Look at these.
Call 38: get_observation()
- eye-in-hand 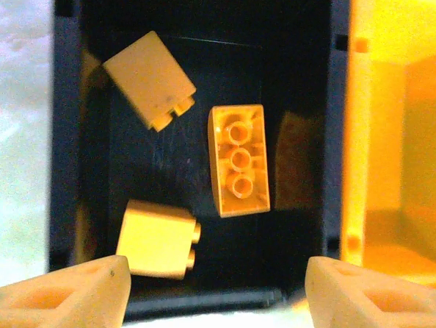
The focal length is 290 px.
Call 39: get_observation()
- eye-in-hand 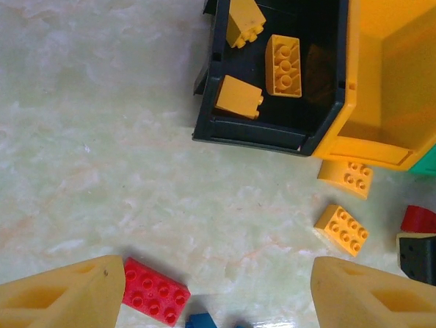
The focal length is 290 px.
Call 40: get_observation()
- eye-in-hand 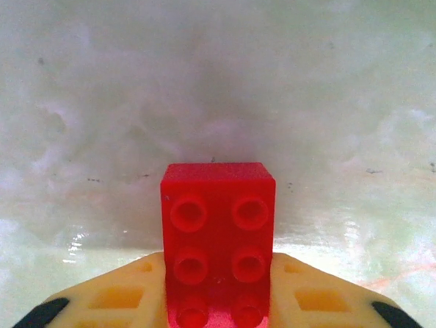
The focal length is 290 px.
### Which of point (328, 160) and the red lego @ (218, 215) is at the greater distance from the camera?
point (328, 160)

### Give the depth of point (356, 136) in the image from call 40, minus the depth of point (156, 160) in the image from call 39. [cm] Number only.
-17.9

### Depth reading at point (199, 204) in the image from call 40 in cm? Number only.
7.6

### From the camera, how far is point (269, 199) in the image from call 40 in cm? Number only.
7.9

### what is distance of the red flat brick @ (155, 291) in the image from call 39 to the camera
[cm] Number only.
24.8

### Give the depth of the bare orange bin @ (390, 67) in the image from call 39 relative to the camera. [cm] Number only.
34.6

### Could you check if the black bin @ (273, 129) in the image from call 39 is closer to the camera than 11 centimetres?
No.

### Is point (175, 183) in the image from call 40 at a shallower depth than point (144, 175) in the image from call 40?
Yes.

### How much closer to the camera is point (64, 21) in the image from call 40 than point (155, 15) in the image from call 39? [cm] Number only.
20.7

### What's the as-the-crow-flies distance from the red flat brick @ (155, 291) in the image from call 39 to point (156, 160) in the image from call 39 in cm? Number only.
11.8

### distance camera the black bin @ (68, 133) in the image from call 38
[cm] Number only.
10.2

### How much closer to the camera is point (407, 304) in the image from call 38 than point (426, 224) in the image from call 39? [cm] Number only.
26.8

